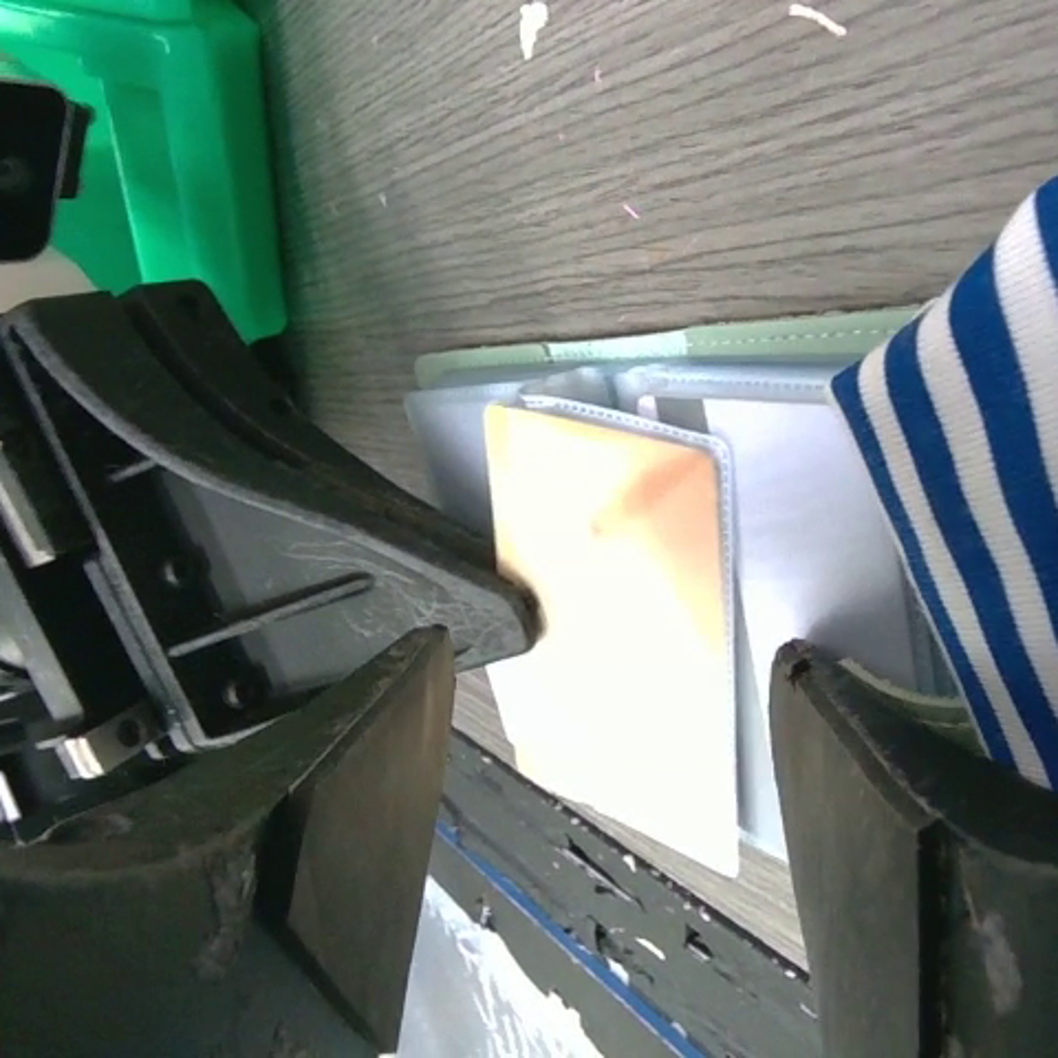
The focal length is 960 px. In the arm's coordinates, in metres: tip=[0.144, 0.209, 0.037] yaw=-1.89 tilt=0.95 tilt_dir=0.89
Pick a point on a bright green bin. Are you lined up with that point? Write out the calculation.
Bright green bin: pixel (168, 219)
Going straight down, the gripper lands at: (705, 609)
Gap right in the image ≈ -0.186 m
Gap up in the image ≈ 0.030 m
Image right, in the arm's axes = (cos(yaw), sin(yaw)) = (cos(-1.89), sin(-1.89)) = (-0.314, -0.949)
Image up, in the arm's axes = (-sin(yaw), cos(yaw)) = (0.949, -0.314)
Move = gap right * image right + gap up * image up = -0.186 * (-0.314, -0.949) + 0.030 * (0.949, -0.314) = (0.087, 0.167) m
New position = tip + move = (0.144, 0.209) + (0.087, 0.167) = (0.231, 0.376) m
Distance to move = sqrt(0.087^2 + 0.167^2) = 0.188 m
Lined up (within 0.02 m)? 0.188 >= 0.02, so no
